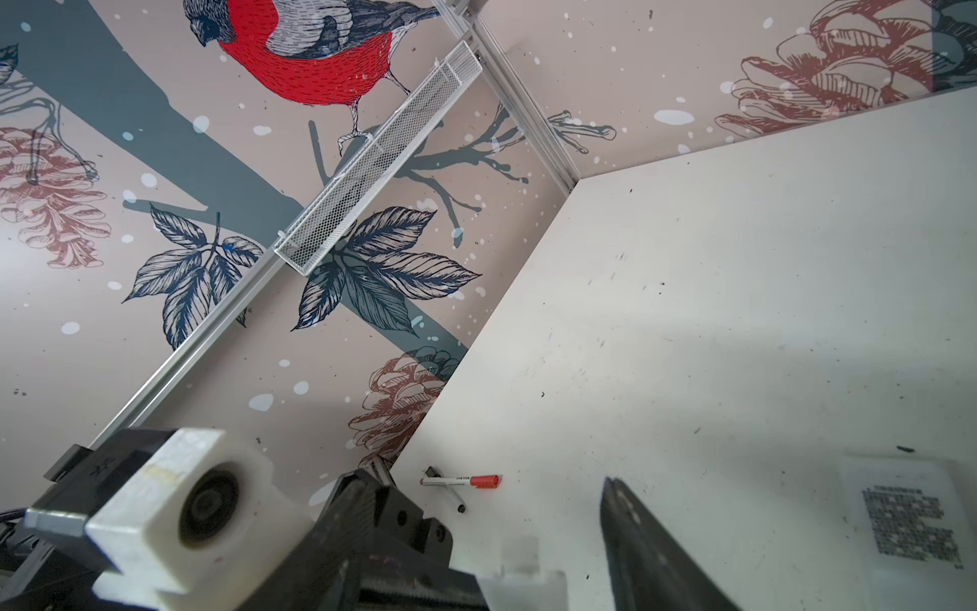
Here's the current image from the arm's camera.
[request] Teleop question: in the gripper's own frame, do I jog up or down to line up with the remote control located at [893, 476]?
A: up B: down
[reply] B
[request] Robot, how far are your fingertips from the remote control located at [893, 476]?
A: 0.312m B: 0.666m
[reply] A
